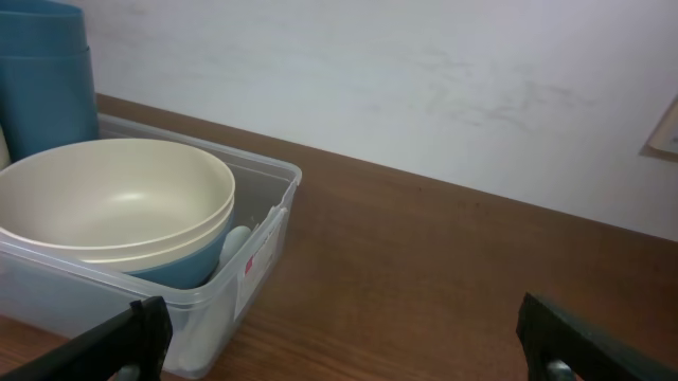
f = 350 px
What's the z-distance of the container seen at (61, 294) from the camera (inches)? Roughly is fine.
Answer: 8
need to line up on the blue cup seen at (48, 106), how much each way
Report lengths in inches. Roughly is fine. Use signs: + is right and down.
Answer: (-9, -1)
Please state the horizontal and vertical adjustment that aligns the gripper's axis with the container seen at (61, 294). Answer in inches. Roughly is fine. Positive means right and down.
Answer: (-7, 3)
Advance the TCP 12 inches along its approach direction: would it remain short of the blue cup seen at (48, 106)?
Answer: No.
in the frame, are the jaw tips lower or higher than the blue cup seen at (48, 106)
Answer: Lower.
